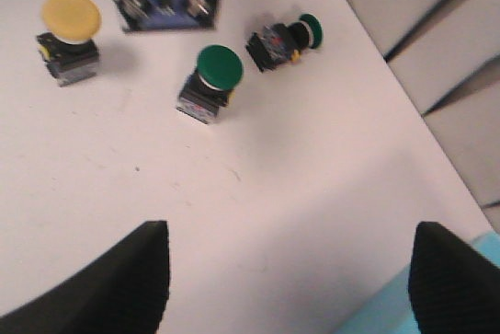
To start with the rightmost of the two items in the image, which should the arm pick up, the yellow button at column 70, row 15 or the green button at column 219, row 65? The green button.
Sliding the green button at column 219, row 65 straight sideways in the image until it meets the yellow button at column 70, row 15, which direction would it travel: right or left? Left.
